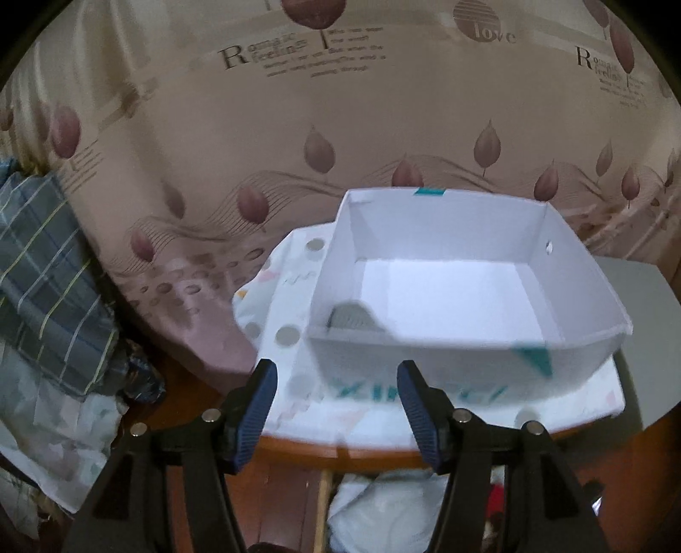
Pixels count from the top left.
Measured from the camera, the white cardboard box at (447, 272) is 35.2 cm away.
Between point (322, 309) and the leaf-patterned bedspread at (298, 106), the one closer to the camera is point (322, 309).
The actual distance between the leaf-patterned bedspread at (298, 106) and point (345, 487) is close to 58.7 cm.
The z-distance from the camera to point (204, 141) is 35.4 cm.
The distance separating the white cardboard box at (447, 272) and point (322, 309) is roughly 22.0 cm.
